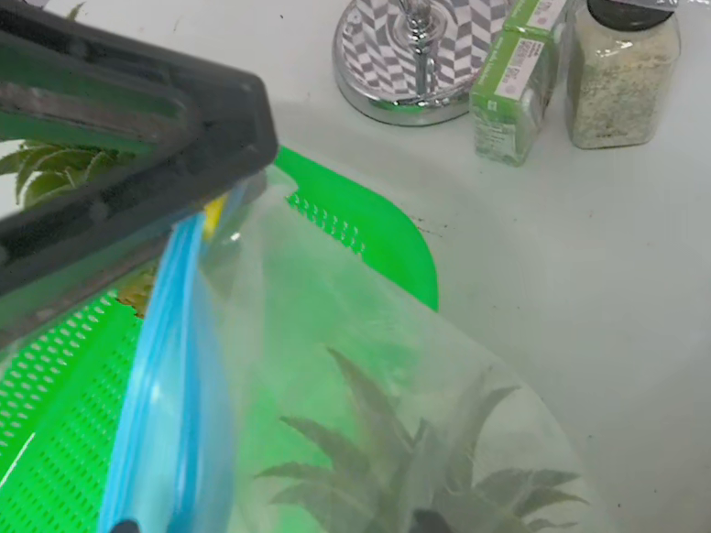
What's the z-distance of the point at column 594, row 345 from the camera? 389mm
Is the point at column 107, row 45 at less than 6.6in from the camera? yes
